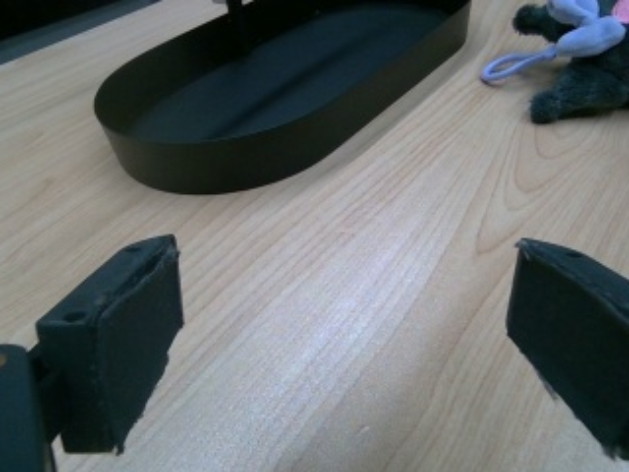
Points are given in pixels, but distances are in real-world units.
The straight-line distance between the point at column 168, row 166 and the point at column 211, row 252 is 2 in.
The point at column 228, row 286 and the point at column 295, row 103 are 6 in apart.
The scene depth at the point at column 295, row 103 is 11 in.
